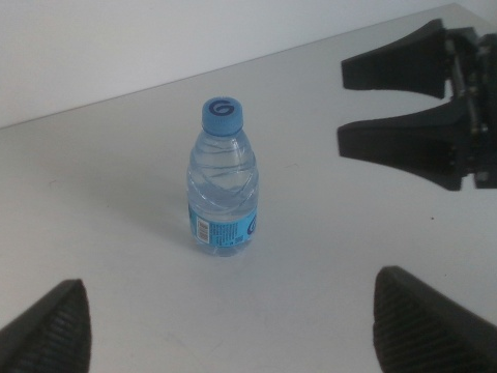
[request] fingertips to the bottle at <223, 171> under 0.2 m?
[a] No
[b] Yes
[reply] [a]
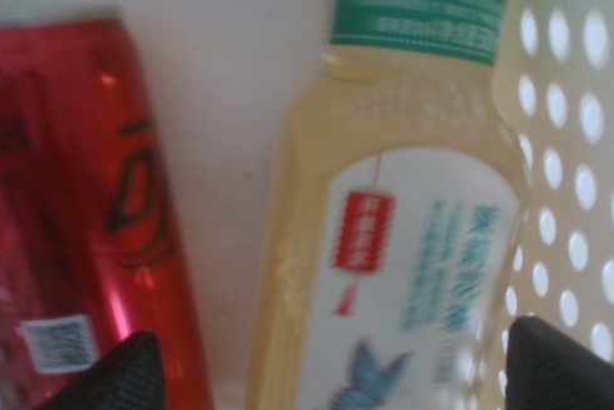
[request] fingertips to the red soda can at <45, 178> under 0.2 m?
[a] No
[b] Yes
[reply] [b]
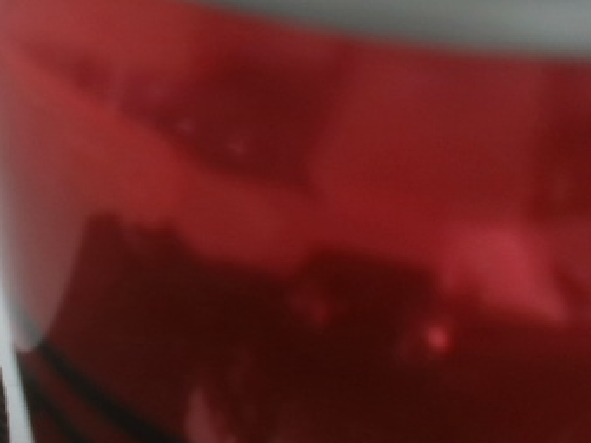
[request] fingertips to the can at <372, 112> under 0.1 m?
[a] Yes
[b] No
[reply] [b]
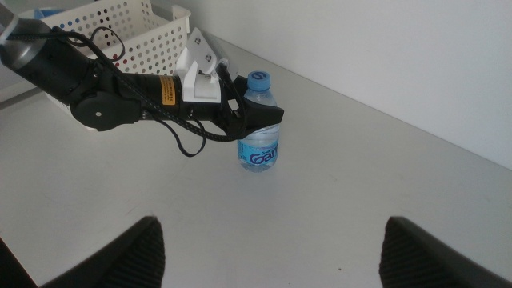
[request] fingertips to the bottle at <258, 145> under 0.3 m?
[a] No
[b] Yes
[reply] [a]
